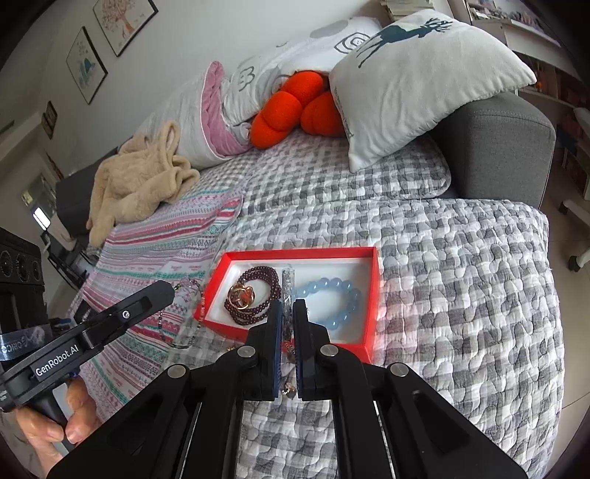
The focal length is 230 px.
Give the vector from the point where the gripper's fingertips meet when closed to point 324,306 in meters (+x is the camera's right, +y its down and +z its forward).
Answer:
(0.031, 0.015, 0.069)

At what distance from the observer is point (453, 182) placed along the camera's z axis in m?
0.29

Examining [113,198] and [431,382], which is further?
[113,198]

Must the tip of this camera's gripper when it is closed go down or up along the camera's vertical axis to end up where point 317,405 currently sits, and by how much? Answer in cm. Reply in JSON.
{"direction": "down", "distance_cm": 10.6}

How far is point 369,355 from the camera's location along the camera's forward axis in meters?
0.16

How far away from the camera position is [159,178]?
689 millimetres

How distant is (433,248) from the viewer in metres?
0.23

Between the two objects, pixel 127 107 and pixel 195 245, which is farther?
pixel 127 107

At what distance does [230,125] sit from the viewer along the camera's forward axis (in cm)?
76.7

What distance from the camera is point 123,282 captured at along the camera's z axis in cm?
59.8

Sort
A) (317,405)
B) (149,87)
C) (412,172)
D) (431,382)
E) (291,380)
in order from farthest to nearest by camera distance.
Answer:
(149,87), (412,172), (291,380), (317,405), (431,382)

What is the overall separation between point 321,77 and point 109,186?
1384 mm

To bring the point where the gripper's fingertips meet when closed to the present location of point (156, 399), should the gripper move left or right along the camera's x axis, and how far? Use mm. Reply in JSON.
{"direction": "left", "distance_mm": 44}

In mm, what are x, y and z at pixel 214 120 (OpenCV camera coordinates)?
(-288, -498, 741)

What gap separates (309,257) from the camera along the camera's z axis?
0.758 ft

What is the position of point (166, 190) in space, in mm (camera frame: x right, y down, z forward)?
(-413, -197, 670)

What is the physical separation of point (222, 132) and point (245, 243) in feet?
1.96

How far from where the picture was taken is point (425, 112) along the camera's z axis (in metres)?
0.25

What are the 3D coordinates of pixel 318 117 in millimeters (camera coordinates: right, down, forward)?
(80, -346, 522)

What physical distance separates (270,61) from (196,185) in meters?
0.56

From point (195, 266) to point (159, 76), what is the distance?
1.26m

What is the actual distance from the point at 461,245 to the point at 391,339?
0.14 metres

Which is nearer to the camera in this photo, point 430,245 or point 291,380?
point 291,380

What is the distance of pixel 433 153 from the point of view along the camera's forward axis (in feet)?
1.15

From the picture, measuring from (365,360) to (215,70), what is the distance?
1117mm

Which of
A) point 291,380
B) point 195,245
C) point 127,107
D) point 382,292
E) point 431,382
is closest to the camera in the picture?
point 431,382

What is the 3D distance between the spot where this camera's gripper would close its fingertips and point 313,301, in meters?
0.08
